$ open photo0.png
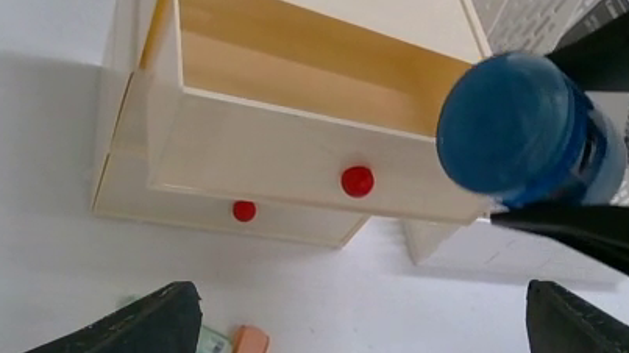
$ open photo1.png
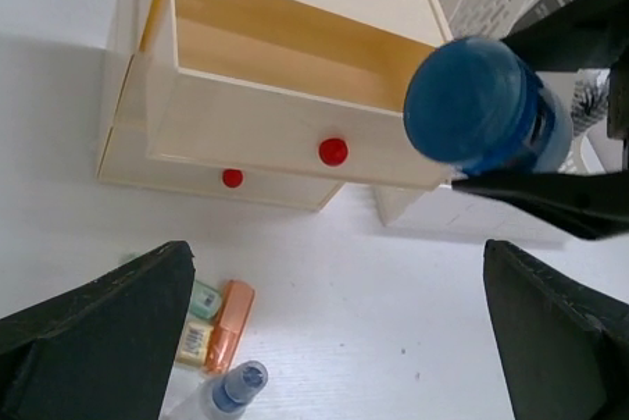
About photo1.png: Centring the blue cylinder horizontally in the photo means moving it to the left.
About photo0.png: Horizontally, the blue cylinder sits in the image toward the right.
